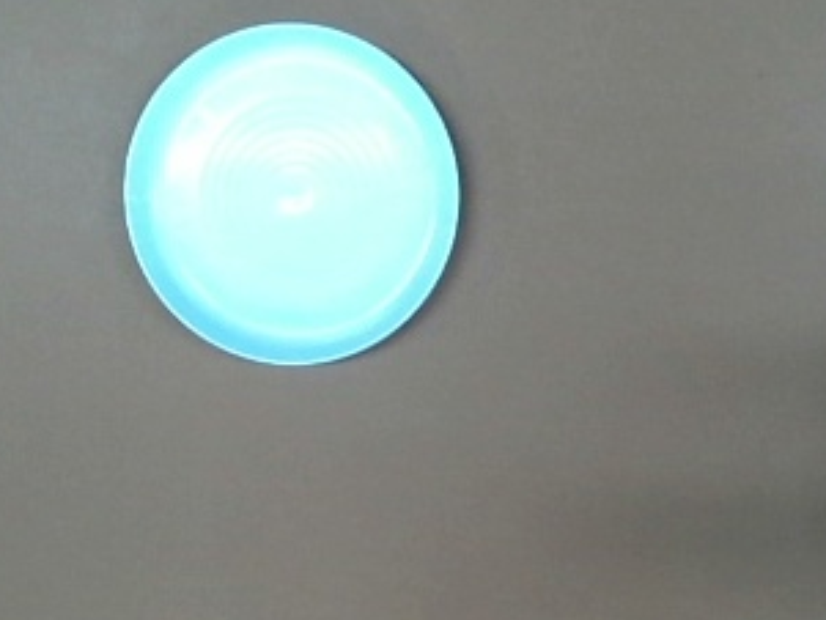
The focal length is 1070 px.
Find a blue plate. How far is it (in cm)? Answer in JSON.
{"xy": [289, 187], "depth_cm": 59.2}
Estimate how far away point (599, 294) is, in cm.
60.0
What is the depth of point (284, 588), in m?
0.632
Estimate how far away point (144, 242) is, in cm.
59.1
